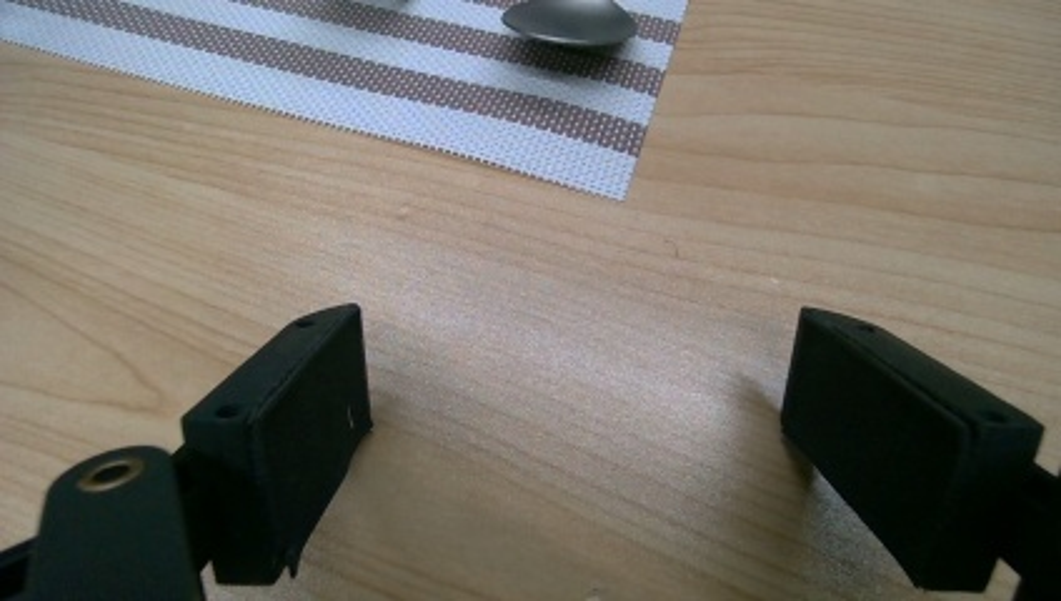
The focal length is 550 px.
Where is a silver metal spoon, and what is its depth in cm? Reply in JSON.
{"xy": [591, 26], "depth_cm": 14.8}
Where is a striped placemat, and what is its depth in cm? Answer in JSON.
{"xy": [411, 71], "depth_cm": 14.9}
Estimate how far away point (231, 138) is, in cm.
13.8
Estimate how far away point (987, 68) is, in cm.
15.1
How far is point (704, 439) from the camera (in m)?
0.101
